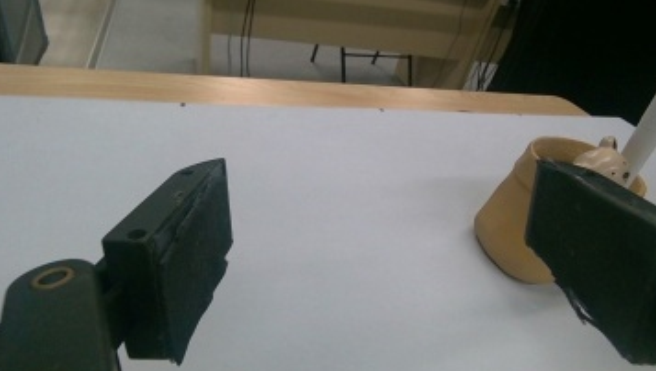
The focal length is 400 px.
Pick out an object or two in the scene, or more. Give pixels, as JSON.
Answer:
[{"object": "cup", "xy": [524, 223]}]

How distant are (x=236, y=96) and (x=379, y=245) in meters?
0.250

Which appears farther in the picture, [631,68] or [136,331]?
[631,68]

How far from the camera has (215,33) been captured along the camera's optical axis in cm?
145.6

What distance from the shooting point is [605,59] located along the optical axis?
1.153m

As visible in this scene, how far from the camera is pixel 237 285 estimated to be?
0.222 meters

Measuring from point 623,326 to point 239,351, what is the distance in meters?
0.166

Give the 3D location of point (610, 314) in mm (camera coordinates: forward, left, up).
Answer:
(72, -52, -24)

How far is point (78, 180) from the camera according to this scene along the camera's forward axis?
258mm

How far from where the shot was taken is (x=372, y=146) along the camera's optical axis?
0.366 m

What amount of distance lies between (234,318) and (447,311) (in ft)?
0.403

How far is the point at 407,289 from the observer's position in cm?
24.4

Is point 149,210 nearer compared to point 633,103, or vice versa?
point 149,210

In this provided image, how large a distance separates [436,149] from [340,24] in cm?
129.5

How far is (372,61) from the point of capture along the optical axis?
2.446 m

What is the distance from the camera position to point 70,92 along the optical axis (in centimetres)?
37.2

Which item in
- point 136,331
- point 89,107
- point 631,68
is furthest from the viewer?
point 631,68

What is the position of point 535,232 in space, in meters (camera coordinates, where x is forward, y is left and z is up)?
(0.094, -0.050, -0.011)
